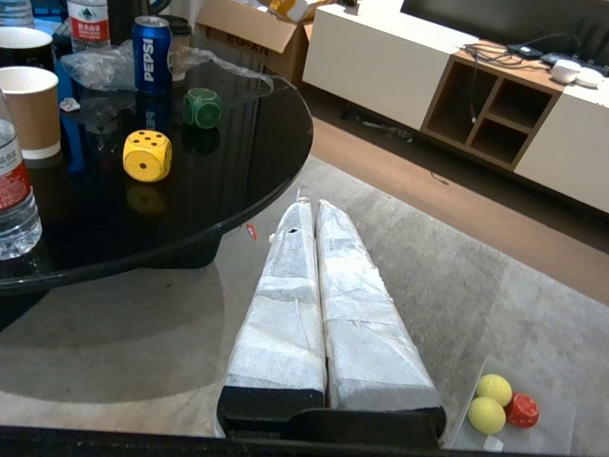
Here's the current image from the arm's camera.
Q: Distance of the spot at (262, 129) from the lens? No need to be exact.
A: 0.69 m.
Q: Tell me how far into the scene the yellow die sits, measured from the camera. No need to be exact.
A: 0.48 m.
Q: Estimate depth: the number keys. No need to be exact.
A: No number keys in view.
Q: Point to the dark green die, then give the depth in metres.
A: (202, 107), 0.62 m
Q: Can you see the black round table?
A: Yes.
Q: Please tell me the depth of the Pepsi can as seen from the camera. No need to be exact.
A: 0.67 m.
